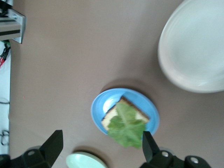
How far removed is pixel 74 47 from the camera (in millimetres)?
362

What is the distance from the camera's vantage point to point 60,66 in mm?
403

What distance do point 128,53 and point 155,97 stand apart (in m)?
0.138

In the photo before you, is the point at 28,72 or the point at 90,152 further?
the point at 90,152

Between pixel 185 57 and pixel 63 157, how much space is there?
66.4 cm

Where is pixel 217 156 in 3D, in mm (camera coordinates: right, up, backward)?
(310, -213, -397)

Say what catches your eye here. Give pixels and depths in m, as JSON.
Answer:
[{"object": "blue plate", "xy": [101, 105], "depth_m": 0.415}]

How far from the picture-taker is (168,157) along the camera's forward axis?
100 mm

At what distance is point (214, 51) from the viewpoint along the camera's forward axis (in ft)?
0.899

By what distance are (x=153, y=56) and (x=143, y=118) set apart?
175 millimetres

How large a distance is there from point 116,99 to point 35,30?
0.297 m

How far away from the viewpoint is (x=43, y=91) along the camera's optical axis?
0.471m

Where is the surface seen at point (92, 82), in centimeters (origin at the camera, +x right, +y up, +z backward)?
(-5.9, 0.6, -39.7)

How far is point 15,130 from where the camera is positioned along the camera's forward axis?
65.2cm

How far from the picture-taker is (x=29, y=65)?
1.432 ft

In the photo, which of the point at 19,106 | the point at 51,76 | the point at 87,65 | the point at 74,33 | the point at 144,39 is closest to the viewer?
the point at 144,39

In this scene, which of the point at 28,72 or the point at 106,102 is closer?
the point at 106,102

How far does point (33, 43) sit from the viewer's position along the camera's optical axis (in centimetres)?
39.3
